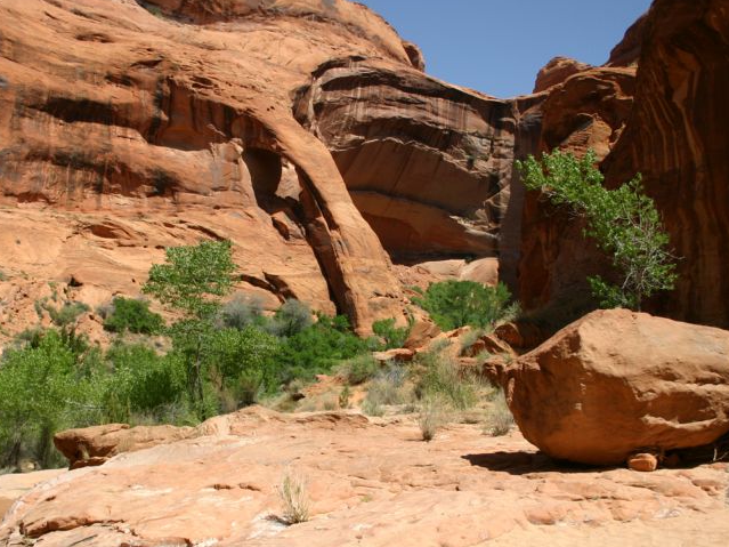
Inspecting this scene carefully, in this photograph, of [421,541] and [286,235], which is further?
[286,235]

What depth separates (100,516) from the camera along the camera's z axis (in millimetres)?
6862

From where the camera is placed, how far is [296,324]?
103ft

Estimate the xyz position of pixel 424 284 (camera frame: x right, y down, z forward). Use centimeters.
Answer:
(369, 73, 4746)

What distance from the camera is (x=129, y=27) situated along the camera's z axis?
38466mm

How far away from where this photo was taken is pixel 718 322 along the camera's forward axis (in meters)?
16.7

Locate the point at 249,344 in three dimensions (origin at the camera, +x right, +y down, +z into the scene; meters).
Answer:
(-3.04, 1.87, 20.02)

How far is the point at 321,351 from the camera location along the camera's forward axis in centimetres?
2712

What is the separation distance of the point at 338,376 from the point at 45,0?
27.2 metres

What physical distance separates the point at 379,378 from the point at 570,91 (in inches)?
487

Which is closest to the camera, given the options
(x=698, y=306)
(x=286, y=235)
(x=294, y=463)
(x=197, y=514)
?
(x=197, y=514)

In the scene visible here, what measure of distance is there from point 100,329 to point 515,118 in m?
31.9

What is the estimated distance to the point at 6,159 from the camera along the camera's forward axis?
1184 inches

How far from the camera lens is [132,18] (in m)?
40.1

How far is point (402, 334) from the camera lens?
3165cm

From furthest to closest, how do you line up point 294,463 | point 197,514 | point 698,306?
point 698,306
point 294,463
point 197,514

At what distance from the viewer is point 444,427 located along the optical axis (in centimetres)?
970

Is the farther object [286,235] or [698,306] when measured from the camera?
[286,235]

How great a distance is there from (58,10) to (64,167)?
896 cm

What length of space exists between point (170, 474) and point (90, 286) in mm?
22664

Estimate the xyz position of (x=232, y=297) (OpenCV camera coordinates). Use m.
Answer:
(-5.49, 1.00, 31.50)

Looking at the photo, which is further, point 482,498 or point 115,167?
point 115,167

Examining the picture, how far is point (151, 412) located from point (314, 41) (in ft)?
115
